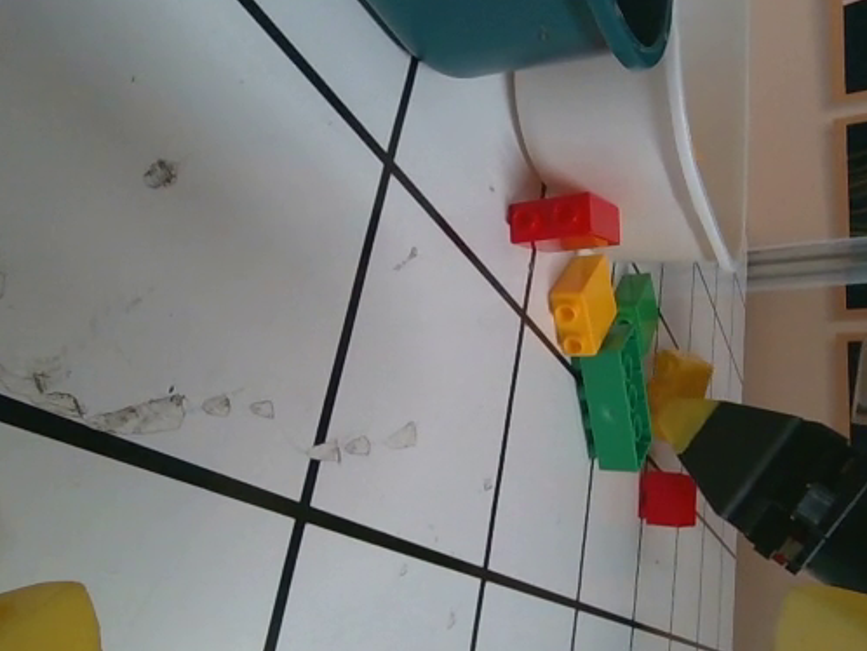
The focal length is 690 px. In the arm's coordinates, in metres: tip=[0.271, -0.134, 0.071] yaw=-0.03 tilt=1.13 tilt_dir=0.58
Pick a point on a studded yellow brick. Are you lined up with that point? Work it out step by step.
Studded yellow brick: pixel (580, 298)
Where the gripper would land if lowered vertically: (140, 569)
Error right in the picture ≈ 0.197 m
Error up in the picture ≈ 0.079 m
Picture right, in the arm's axes = (cos(yaw), sin(yaw)) = (cos(-0.03), sin(-0.03)) = (1.000, -0.030)
Picture up, in the arm's axes = (-sin(yaw), cos(yaw)) = (0.030, 1.000)
Move = error right × picture right + error up × picture up = 0.197 × (1.000, -0.030) + 0.079 × (0.030, 1.000) = (0.199, 0.073) m
Target = tip + move = (0.271, -0.134) + (0.199, 0.073) = (0.470, -0.061) m
Length of the move = √(0.199² + 0.073²) = 0.212 m
Lined up (within 0.02 m)? 0.212 ≥ 0.02, so no
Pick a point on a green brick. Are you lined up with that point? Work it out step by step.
Green brick: pixel (611, 390)
Where the gripper would land if lowered vertically: (140, 569)
Error right in the picture ≈ 0.229 m
Error up in the picture ≈ 0.041 m
Picture right, in the arm's axes = (cos(yaw), sin(yaw)) = (cos(-0.03), sin(-0.03)) = (1.000, -0.030)
Picture up, in the arm's axes = (-sin(yaw), cos(yaw)) = (0.030, 1.000)
Move = error right × picture right + error up × picture up = 0.229 × (1.000, -0.030) + 0.041 × (0.030, 1.000) = (0.230, 0.034) m
Target = tip + move = (0.271, -0.134) + (0.230, 0.034) = (0.501, -0.100) m
Length of the move = √(0.230² + 0.034²) = 0.232 m
Lined up (within 0.02 m)? 0.232 ≥ 0.02, so no
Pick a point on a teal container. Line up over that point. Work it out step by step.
Teal container: pixel (476, 11)
Where the gripper would land if lowered vertically: (140, 569)
Error right in the picture ≈ 0.062 m
Error up in the picture ≈ 0.128 m
Picture right, in the arm's axes = (cos(yaw), sin(yaw)) = (cos(-0.03), sin(-0.03)) = (1.000, -0.030)
Picture up, in the arm's axes = (-sin(yaw), cos(yaw)) = (0.030, 1.000)
Move = error right × picture right + error up × picture up = 0.062 × (1.000, -0.030) + 0.128 × (0.030, 1.000) = (0.066, 0.126) m
Target = tip + move = (0.271, -0.134) + (0.066, 0.126) = (0.337, -0.008) m
Length of the move = √(0.066² + 0.126²) = 0.142 m
Lined up before the move (within 0.02 m)? 0.142 ≥ 0.02, so no
